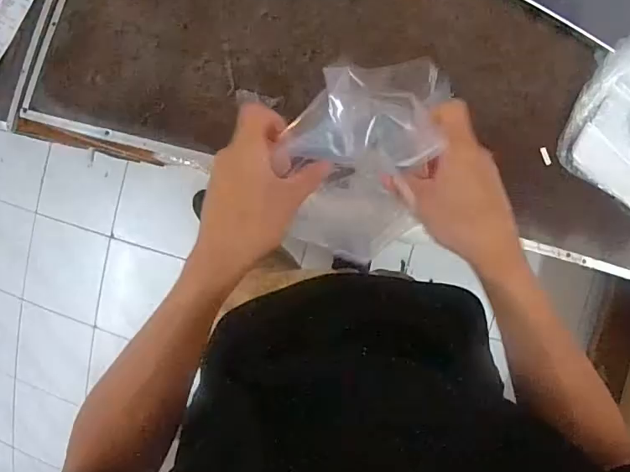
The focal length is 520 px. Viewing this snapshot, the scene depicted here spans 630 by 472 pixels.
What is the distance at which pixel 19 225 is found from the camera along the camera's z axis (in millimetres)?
1557

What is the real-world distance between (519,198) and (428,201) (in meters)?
0.355

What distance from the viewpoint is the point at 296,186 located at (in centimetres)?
42.3

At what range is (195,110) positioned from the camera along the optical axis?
691mm

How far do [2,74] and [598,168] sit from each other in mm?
939

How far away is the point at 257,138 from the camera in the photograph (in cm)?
40.9

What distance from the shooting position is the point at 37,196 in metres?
1.539

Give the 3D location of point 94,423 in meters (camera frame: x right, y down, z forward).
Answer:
(-0.181, 0.152, 0.375)

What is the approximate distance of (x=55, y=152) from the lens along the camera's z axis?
1.560 metres

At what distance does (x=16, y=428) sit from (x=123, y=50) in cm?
154.9

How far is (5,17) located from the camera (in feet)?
2.262

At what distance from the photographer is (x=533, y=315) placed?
36.0 centimetres

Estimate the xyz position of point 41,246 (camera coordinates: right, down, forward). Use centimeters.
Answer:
(-91.9, 3.7, 156.1)

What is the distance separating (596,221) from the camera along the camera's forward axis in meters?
0.681

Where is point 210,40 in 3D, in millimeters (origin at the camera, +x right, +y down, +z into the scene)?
(-153, -278, 695)
